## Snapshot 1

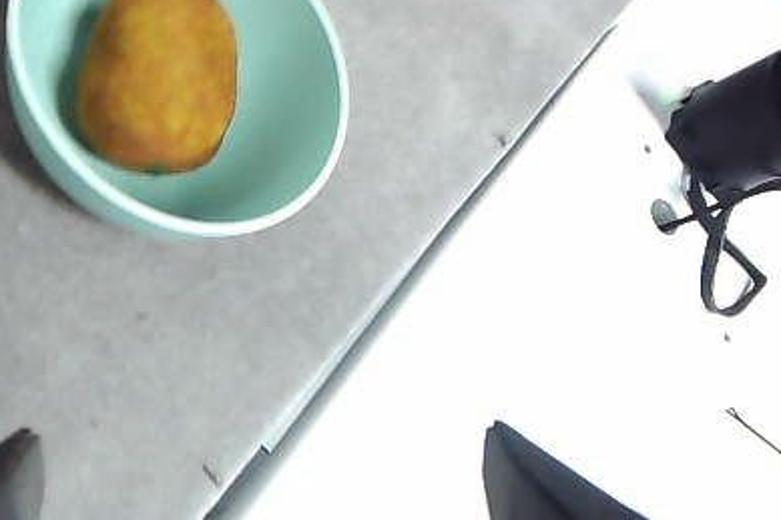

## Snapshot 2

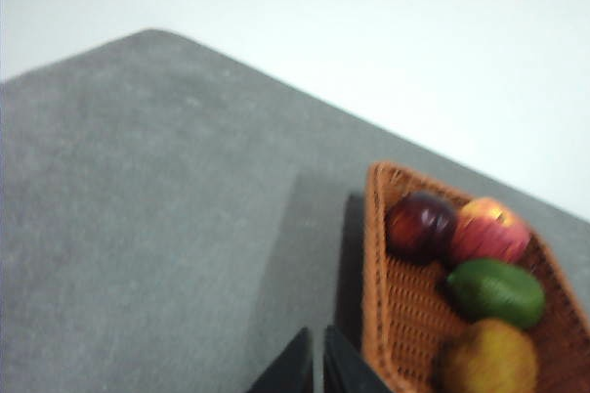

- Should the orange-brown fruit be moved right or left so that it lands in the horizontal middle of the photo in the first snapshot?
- right
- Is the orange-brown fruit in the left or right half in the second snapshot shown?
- right
